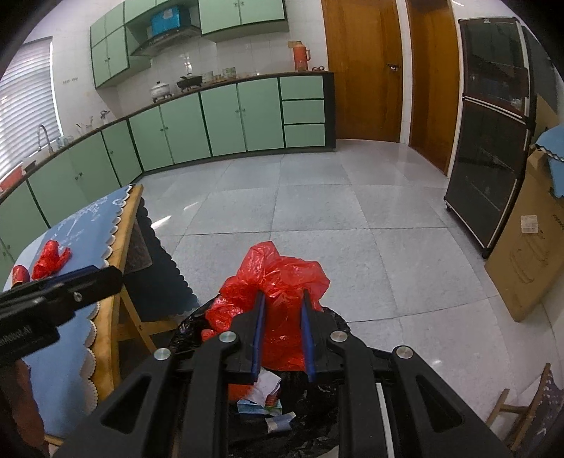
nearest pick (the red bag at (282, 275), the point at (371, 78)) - the red bag at (282, 275)
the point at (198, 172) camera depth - 1.85 m
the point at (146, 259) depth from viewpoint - 0.56 m
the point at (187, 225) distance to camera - 1.18 m
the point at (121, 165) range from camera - 1.71 m
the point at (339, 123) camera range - 2.18 m
